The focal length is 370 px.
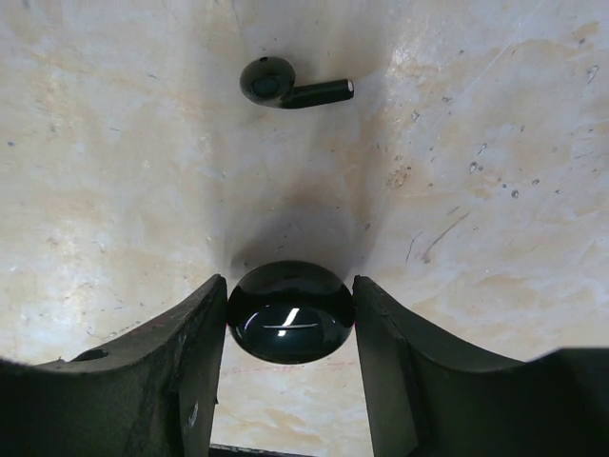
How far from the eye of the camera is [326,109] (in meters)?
0.116

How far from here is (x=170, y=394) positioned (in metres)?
0.077

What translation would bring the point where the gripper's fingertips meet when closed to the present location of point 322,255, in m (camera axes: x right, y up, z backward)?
(0.011, 0.011, -0.001)

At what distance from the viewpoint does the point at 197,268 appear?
154 millimetres

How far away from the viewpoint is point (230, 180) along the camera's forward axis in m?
0.131

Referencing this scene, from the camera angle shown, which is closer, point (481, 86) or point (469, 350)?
point (469, 350)

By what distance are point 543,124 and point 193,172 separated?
0.385 feet

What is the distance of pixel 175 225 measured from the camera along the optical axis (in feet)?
0.464

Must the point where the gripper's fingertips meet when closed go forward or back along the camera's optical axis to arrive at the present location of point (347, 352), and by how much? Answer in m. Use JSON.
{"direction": "forward", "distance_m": 0.038}

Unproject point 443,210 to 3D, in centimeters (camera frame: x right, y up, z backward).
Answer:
(5.2, 0.8, -13.9)

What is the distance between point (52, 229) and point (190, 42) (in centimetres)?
9.1

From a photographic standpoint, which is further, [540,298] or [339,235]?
[540,298]

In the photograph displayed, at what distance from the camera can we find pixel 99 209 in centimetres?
13.7

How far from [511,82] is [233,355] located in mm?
164

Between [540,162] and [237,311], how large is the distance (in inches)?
4.66

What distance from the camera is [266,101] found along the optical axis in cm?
10.4

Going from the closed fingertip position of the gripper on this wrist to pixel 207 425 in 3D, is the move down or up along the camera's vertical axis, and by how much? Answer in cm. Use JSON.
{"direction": "down", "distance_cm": 3.8}

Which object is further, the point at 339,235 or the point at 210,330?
the point at 339,235

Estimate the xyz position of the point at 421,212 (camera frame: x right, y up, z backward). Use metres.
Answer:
(0.044, 0.007, -0.139)

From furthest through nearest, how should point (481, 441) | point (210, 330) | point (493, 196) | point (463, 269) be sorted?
1. point (463, 269)
2. point (493, 196)
3. point (210, 330)
4. point (481, 441)

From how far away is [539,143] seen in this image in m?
0.124

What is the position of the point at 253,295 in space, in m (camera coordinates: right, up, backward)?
(-0.018, -0.022, -0.131)

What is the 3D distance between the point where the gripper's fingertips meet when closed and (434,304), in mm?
66

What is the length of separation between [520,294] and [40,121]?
19.7 cm

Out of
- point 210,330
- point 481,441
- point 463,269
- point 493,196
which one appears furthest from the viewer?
point 463,269

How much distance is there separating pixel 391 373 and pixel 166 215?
0.314 ft

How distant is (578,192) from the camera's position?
135 mm
